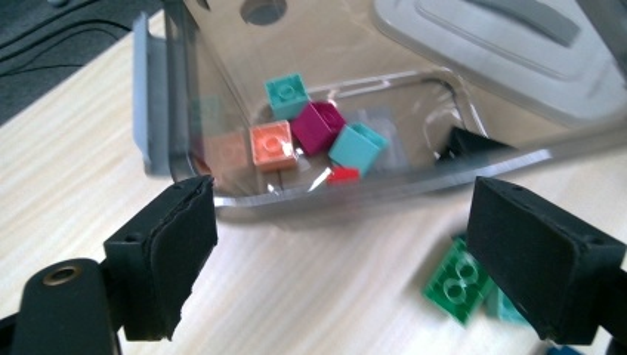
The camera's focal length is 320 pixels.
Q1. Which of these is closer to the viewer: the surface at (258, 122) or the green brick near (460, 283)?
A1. green brick near (460, 283)

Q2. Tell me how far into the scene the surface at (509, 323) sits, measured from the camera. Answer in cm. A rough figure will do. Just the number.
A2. 22

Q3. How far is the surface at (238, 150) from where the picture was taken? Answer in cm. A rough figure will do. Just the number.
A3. 22

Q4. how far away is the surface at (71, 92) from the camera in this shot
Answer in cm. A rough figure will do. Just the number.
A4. 31

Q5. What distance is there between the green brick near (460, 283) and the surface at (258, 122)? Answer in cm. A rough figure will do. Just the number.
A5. 21

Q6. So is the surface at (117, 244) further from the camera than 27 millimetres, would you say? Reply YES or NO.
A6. YES

